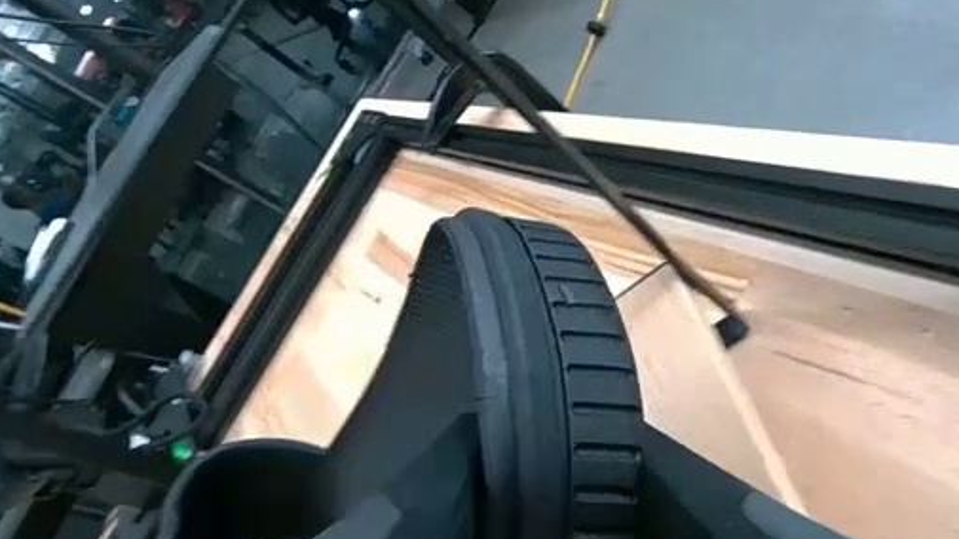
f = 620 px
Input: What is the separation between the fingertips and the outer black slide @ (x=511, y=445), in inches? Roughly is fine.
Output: approx. 1 inch
